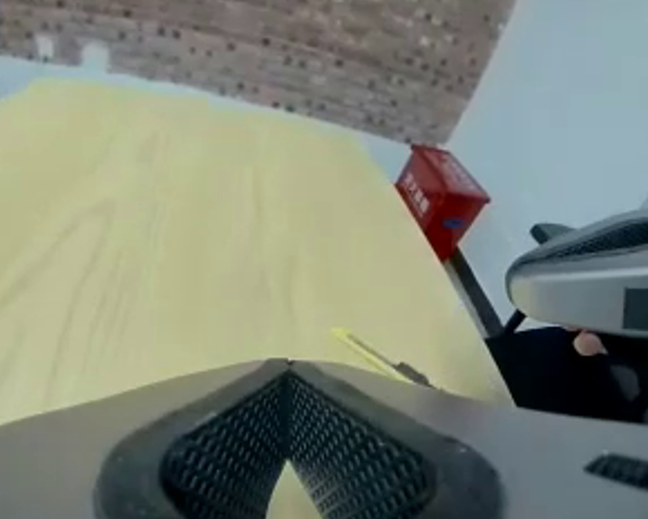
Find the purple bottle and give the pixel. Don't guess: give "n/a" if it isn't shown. n/a
